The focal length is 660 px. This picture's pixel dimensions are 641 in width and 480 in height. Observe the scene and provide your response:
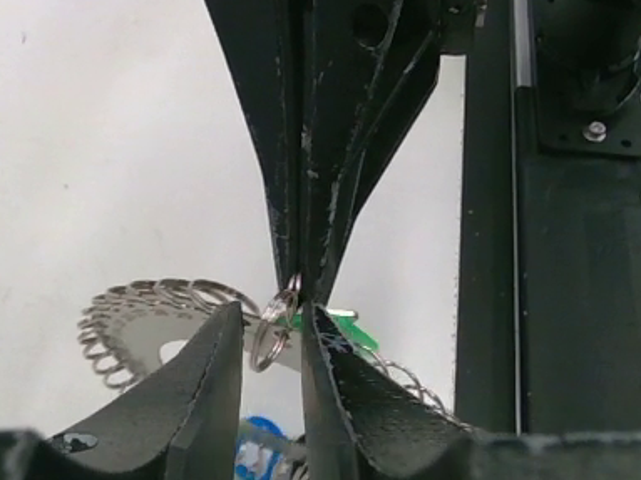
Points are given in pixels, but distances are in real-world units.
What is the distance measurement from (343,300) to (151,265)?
4.69 inches

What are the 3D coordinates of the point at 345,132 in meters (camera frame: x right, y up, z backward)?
(0.005, 0.024, -0.150)

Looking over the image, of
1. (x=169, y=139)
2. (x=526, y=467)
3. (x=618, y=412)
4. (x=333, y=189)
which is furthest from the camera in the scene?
(x=169, y=139)

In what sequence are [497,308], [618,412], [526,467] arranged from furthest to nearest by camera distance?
1. [497,308]
2. [618,412]
3. [526,467]

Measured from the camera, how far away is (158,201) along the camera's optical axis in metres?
0.42

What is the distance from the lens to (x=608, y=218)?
0.41 metres

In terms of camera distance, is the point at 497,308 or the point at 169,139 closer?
the point at 497,308

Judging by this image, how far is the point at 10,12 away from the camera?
0.52m

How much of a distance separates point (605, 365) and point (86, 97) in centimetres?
38.4

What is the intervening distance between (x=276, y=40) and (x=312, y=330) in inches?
2.48

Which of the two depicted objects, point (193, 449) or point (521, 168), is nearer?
point (193, 449)

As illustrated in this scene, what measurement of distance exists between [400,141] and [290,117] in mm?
50

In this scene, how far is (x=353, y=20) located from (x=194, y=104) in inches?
13.83

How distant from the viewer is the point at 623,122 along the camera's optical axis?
452 mm

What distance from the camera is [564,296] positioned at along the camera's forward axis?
38.7 centimetres

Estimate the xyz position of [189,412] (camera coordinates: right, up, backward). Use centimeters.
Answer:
(-1.7, -2.3, -8.6)

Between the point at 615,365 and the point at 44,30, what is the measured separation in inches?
18.52

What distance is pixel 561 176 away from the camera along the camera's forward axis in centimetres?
43.3

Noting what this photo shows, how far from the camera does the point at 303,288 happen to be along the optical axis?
17.5 centimetres

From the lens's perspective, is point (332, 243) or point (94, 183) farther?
point (94, 183)

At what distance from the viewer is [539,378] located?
361mm

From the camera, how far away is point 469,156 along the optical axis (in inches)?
17.82

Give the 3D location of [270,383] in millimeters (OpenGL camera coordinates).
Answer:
(-28, -78, -358)
